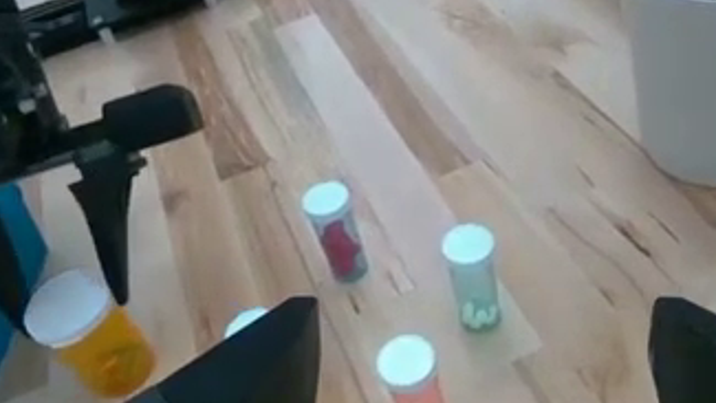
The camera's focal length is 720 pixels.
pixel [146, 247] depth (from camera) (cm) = 50.2
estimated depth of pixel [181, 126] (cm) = 36.3
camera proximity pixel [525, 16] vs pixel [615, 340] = pixel [615, 340]
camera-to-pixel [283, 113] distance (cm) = 58.0
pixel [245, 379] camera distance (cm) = 8.2
